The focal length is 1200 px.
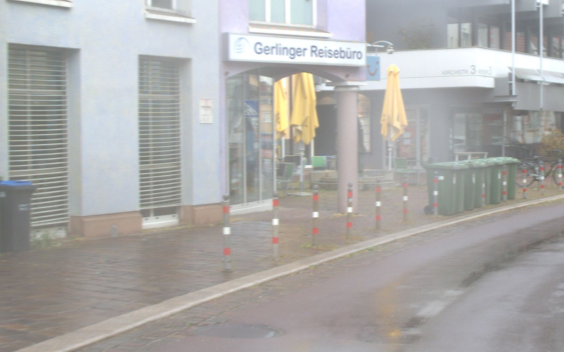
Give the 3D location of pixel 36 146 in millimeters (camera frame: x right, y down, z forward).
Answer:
(-3502, -427, 17107)

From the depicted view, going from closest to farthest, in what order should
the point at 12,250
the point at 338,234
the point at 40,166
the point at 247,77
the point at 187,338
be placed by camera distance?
the point at 187,338
the point at 12,250
the point at 40,166
the point at 338,234
the point at 247,77

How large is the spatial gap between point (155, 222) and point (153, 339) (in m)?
10.2

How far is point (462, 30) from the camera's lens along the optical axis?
4759 centimetres

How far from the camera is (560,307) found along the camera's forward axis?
465 inches

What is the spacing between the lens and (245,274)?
1378cm

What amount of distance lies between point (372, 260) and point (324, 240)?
1.66 meters

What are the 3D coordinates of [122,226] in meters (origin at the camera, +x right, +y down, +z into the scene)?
(-2.43, 0.77, 18.34)

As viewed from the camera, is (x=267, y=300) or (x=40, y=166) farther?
(x=40, y=166)

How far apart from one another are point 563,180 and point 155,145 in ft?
72.7

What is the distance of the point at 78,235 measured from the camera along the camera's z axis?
1797 cm

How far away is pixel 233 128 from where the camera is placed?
70.4 feet

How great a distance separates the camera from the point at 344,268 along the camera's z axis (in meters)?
14.9

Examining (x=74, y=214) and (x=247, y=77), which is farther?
(x=247, y=77)

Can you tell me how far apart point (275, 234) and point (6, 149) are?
15.4ft

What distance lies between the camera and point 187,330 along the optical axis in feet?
32.7

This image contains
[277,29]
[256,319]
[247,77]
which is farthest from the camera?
[247,77]

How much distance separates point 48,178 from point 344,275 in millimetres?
5182

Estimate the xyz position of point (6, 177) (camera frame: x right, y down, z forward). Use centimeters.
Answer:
(-347, 1, 1513)

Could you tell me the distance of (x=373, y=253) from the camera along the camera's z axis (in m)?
17.2

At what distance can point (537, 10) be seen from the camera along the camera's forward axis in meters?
46.0

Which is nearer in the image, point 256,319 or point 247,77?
point 256,319

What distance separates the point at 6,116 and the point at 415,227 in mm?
8184
